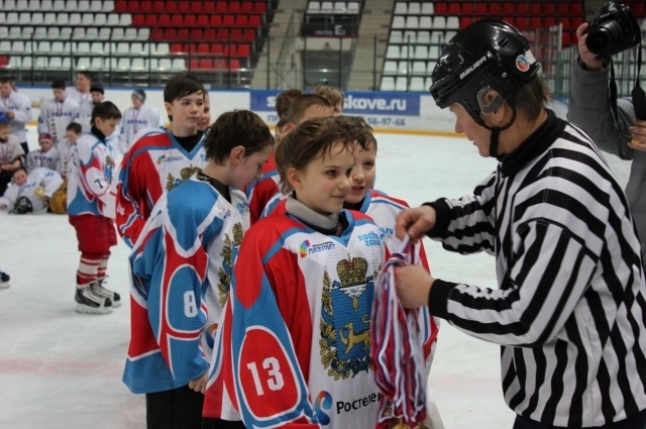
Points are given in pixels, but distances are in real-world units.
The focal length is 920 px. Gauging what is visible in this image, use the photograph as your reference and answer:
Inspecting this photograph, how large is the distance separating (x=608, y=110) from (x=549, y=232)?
3.90 feet

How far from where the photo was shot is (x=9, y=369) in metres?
4.45

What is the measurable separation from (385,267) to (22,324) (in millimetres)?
4025

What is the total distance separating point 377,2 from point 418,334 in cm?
2057

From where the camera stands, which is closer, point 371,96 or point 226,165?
point 226,165

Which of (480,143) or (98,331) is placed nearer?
(480,143)

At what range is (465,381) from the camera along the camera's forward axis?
4.27m

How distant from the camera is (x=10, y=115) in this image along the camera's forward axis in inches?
432

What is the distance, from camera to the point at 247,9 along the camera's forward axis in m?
21.9

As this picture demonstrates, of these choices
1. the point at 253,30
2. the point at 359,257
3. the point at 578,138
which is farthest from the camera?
the point at 253,30

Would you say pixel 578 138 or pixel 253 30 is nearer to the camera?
pixel 578 138

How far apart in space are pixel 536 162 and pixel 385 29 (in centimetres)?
1980

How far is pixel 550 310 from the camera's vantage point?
4.98ft

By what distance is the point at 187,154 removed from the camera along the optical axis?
12.5ft

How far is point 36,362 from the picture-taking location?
4562 mm

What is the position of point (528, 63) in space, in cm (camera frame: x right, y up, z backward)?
(36, 27, -162)

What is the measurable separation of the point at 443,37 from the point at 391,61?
48.0 inches

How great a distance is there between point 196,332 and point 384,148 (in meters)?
11.7

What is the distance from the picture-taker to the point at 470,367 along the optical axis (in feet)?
14.6

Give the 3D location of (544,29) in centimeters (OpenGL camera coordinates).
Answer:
(371, 309, -1535)

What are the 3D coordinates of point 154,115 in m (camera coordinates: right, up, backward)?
(-2.00, 1.18, -10.91)

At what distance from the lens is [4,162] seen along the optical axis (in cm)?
983

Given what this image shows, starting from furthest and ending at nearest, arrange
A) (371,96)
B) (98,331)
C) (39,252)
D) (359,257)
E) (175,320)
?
(371,96) → (39,252) → (98,331) → (175,320) → (359,257)
